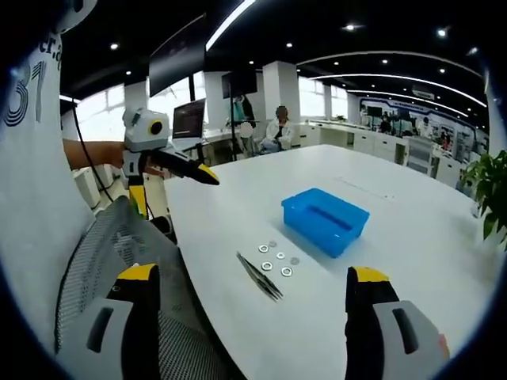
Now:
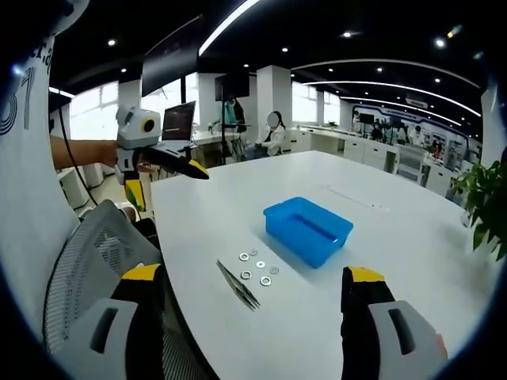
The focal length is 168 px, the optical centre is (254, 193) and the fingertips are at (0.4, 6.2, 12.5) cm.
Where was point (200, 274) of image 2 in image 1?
[220, 267]
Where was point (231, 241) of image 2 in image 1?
[249, 233]
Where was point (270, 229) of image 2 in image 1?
[288, 221]
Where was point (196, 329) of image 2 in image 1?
[217, 324]
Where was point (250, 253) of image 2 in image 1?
[270, 245]
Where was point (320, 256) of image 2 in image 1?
[338, 246]
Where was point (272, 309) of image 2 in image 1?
[293, 299]
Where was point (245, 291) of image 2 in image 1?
[267, 282]
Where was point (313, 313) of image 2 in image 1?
[334, 302]
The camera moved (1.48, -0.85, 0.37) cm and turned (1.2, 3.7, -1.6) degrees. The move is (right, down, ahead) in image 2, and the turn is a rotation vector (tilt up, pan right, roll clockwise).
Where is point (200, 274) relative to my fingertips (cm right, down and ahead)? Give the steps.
In image 1: (220, 267)
Lens distortion: too large to triangulate
Depth by eye ≈ 26.2 cm
Right of the camera ≈ -9.7 cm
Down from the camera ≈ 14.3 cm
From the fingertips = (right, down, depth) - fingertips = (-9.7, 14.3, 26.2) - (0.4, 6.2, 12.5) = (-10.1, 8.1, 13.7) cm
Would the fingertips close on that exact spot? no
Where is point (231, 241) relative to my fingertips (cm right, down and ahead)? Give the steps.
In image 1: (249, 233)
Lens distortion: small
Corrected for the turn = (249, 233) rotated by (-1.2, -3.7, 1.6) degrees = (237, 237)
Shift in x = 237 - 231 = 6 px, too small to triangulate
Depth by eye ≈ 34.9 cm
Right of the camera ≈ -5.0 cm
Down from the camera ≈ 10.2 cm
From the fingertips = (right, down, depth) - fingertips = (-5.0, 10.2, 34.9) - (0.4, 6.2, 12.5) = (-5.4, 4.0, 22.4) cm
Would the fingertips close on that exact spot? no
